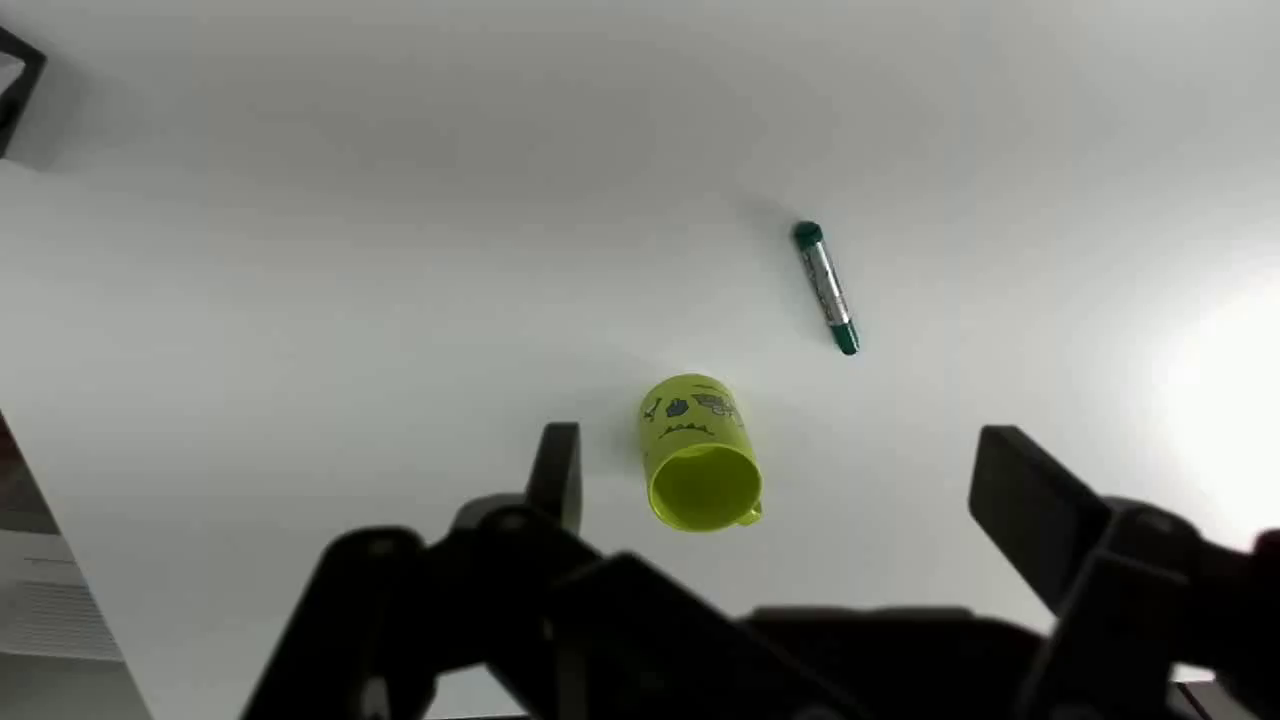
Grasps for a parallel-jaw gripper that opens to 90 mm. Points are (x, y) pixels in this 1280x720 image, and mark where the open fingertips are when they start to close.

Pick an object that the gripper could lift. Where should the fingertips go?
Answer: [[635, 464], [749, 426]]

